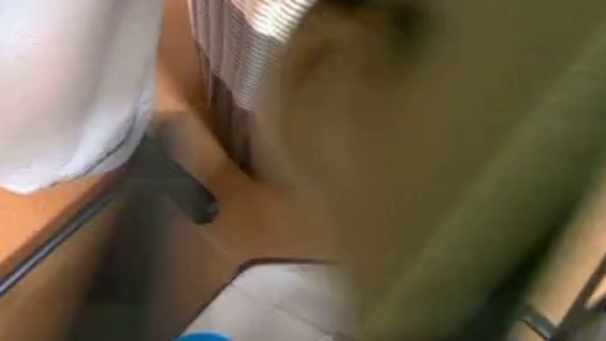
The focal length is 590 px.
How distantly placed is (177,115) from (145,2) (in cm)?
55.4

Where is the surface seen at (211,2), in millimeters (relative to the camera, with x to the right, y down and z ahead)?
(-107, -196, 665)

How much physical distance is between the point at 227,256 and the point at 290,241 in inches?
3.73

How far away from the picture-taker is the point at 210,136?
91.5 centimetres

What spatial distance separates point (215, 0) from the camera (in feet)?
2.159

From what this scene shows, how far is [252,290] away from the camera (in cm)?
54.1

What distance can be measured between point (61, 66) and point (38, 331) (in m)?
0.499

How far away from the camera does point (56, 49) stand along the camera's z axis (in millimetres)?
329

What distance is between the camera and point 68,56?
343 millimetres

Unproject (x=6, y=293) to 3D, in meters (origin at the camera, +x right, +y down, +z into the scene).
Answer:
(-0.393, 0.164, 0.729)

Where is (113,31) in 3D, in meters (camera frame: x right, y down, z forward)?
(-0.123, -0.091, 0.362)

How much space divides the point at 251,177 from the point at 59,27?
1.962 feet

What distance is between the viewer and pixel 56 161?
44.7cm

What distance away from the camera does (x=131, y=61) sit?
0.418 meters

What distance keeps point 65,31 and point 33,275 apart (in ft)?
1.745

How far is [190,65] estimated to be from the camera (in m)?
0.949

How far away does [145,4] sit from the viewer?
1.222 ft
